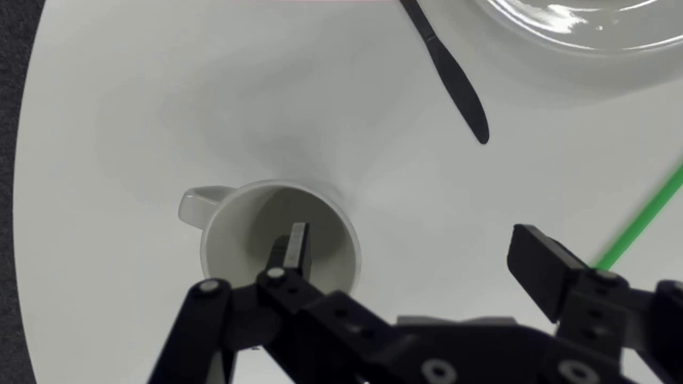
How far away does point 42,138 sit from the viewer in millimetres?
318

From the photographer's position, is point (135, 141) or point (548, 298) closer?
point (548, 298)

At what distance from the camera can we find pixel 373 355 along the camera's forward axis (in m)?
0.081

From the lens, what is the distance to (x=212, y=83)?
0.302m

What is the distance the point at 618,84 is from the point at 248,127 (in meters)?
0.276

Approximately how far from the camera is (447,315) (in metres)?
0.325

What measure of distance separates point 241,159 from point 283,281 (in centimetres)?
21.3

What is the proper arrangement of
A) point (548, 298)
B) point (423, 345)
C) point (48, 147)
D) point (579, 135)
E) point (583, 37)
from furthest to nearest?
point (48, 147)
point (579, 135)
point (583, 37)
point (548, 298)
point (423, 345)

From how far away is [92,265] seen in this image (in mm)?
336

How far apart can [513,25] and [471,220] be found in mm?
142

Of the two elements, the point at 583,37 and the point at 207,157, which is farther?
the point at 207,157

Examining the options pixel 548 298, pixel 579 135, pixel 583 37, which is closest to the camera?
pixel 548 298

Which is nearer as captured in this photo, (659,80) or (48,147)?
(659,80)

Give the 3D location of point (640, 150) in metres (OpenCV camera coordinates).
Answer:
(0.221, -0.033, 0.292)

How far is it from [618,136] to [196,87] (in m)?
0.320

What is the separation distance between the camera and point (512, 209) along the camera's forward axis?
1.001 feet

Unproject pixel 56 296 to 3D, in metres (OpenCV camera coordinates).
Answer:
(-0.251, 0.090, 0.343)

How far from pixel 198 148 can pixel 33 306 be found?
212 mm

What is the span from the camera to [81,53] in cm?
30.4

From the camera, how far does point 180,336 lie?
3.60 inches

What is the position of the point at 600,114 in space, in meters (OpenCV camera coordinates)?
(0.190, -0.058, 0.289)

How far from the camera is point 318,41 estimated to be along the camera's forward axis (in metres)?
0.292

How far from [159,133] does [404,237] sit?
0.212 m
